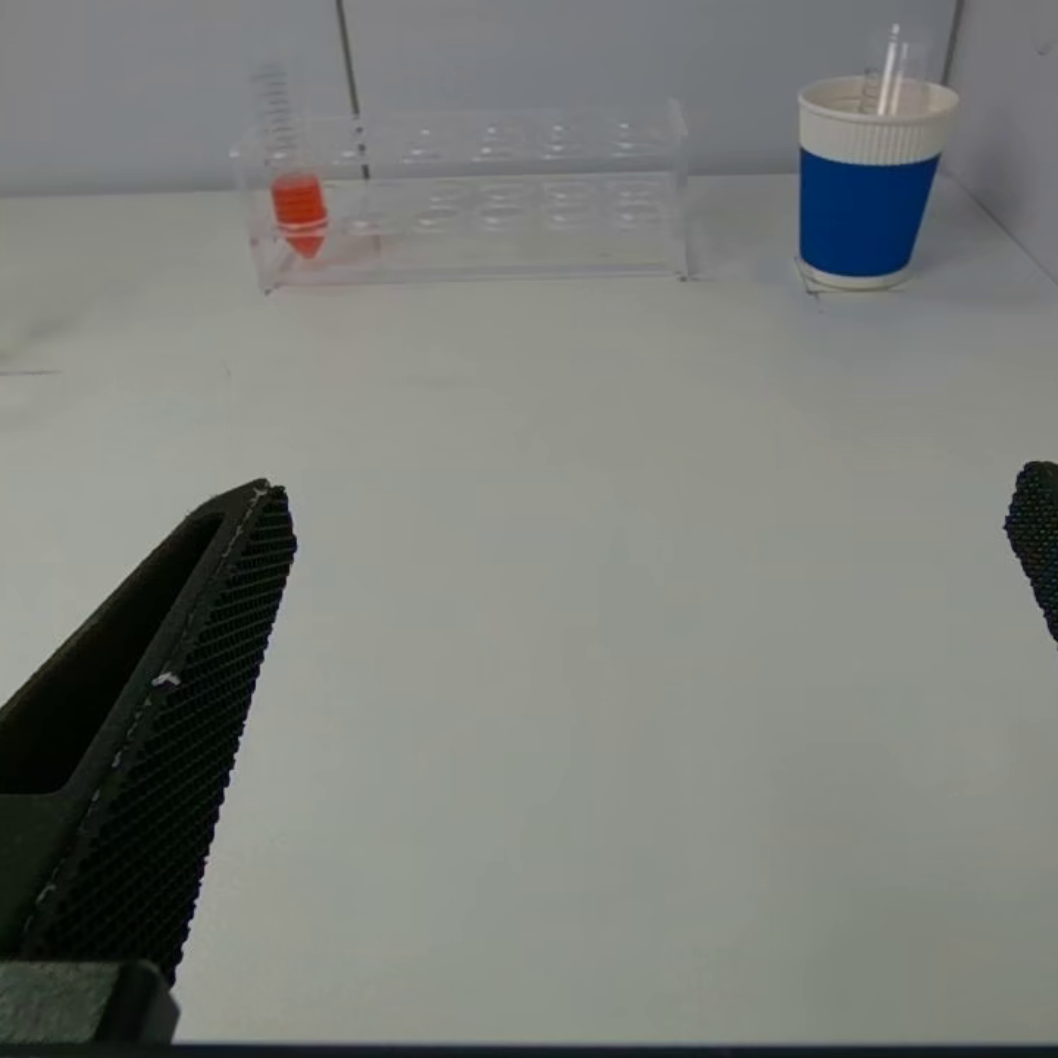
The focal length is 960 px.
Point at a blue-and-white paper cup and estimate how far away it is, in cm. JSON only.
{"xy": [867, 152], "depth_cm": 45.3}
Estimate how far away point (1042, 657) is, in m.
0.293
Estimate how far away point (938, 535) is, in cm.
34.2
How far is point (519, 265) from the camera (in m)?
0.535
